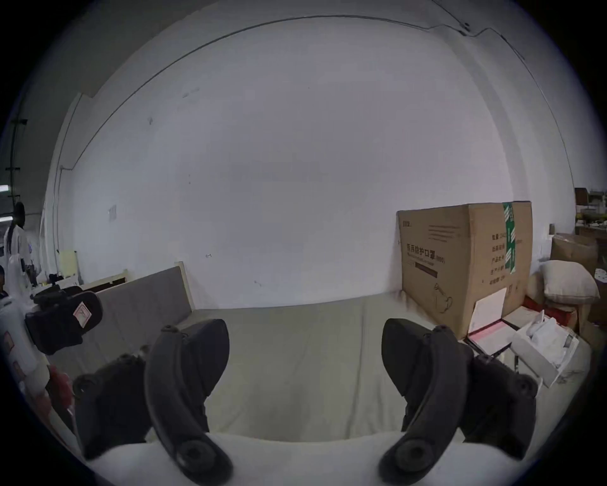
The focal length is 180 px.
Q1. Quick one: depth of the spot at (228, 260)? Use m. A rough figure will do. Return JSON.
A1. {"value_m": 1.12}

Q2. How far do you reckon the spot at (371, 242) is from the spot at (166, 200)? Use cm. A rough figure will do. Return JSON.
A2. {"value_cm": 152}

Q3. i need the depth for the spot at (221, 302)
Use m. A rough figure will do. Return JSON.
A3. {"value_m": 1.15}

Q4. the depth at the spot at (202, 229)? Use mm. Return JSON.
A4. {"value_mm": 1111}

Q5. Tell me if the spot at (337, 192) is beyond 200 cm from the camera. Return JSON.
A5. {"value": false}

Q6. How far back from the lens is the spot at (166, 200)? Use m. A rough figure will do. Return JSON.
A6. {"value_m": 1.12}

